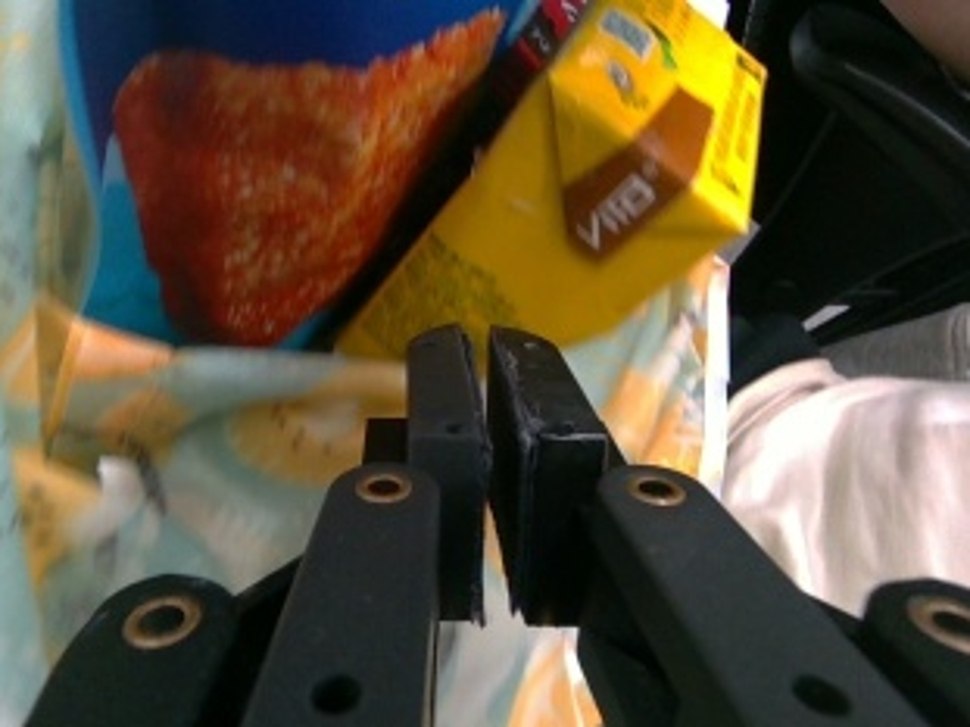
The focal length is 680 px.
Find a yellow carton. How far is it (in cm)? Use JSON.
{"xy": [609, 191], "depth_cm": 10.9}
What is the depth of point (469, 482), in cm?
7.8
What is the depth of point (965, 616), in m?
0.057
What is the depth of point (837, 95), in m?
0.349
